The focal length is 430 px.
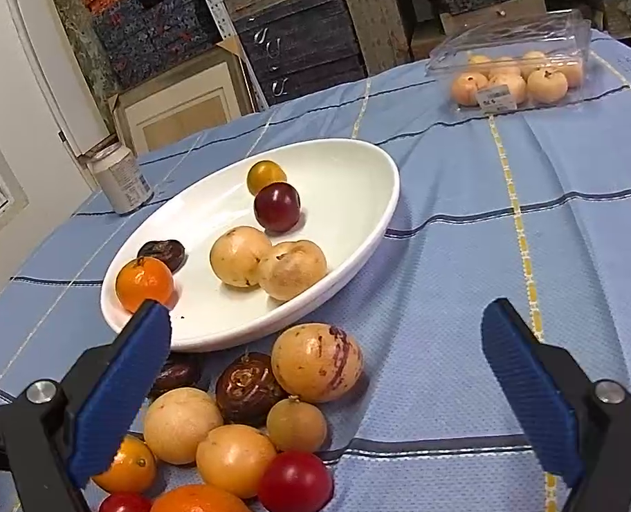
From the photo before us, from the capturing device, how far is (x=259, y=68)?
1415 millimetres

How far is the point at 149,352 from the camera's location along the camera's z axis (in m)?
0.10

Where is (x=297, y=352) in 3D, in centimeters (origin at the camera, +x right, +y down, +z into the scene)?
(-0.8, 4.6, 19.7)

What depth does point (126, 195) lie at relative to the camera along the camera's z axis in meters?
0.55

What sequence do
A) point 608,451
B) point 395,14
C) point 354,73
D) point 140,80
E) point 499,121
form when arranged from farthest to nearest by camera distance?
point 140,80 > point 354,73 > point 395,14 > point 499,121 > point 608,451

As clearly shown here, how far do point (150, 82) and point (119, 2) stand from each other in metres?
0.42

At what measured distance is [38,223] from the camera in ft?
4.38

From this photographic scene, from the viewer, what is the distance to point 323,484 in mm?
163

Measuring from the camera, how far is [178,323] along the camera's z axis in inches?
12.00

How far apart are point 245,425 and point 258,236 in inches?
5.57

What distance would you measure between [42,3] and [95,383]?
1870mm

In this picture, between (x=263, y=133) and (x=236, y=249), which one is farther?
(x=263, y=133)

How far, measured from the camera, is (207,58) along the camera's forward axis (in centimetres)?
135.4

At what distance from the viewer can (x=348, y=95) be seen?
0.60 meters

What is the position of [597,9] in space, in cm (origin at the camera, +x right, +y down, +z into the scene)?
(89.1, -73.3, 94.1)

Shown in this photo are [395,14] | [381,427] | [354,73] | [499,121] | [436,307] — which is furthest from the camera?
[354,73]

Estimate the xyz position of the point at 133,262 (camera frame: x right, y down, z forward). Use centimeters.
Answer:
(-14.1, 0.9, 31.1)

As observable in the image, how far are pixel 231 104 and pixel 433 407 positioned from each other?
1.39 meters

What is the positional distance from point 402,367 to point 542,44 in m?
0.34

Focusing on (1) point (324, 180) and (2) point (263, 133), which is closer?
(1) point (324, 180)

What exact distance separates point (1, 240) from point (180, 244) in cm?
128.7

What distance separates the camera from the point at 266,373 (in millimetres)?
223

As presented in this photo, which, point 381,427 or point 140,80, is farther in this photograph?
point 140,80
